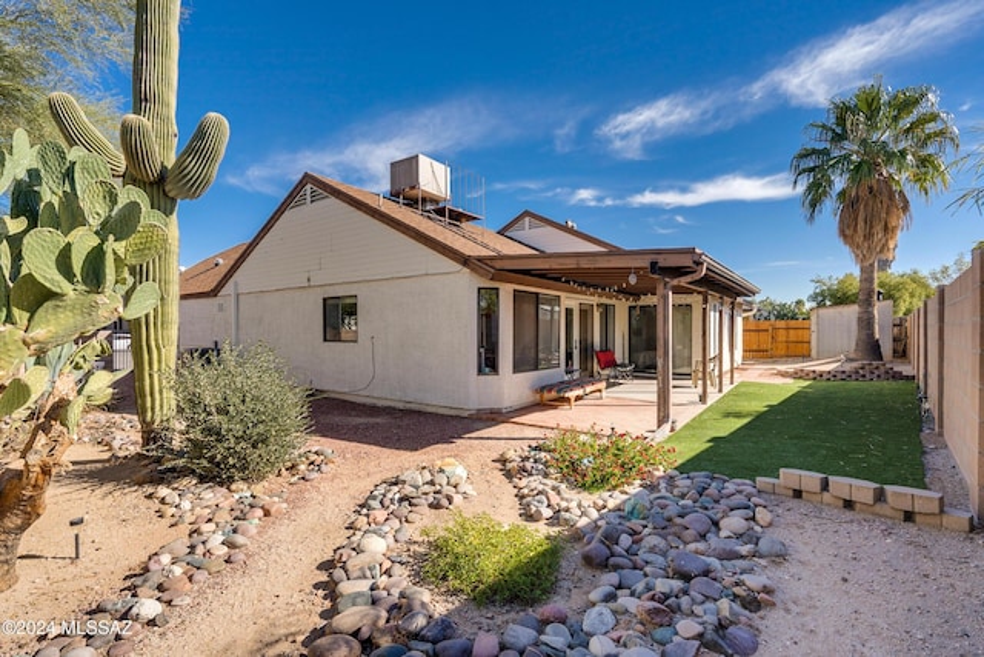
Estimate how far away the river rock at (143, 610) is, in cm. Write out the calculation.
Endpoints: (127, 611), (163, 611)
Physical size ≈ 24.2 cm
Size in the image = 163 - 127 = 36 px
Focal length ≈ 460 px
Depth = focal length × physical size / size in the image = 460 × 24.2 / 36 = 309.2 cm
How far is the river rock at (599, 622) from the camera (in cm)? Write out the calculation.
Endpoints: (582, 620), (616, 620)
Physical size ≈ 21.1 cm
Size in the image = 616 - 582 = 34 px
Depth = focal length × physical size / size in the image = 460 × 21.1 / 34 = 285.5 cm
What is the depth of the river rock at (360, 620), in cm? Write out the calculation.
Endpoints: (327, 630), (386, 612)
Physical size ≈ 38.7 cm
Size in the image = √((386 - 327)² + (630 - 612)²) = 62 px
Depth = focal length × physical size / size in the image = 460 × 38.7 / 62 = 287.1 cm
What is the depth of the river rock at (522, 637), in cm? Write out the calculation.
Endpoints: (501, 637), (538, 637)
Physical size ≈ 21.5 cm
Size in the image = 538 - 501 = 37 px
Depth = focal length × physical size / size in the image = 460 × 21.5 / 37 = 267.3 cm
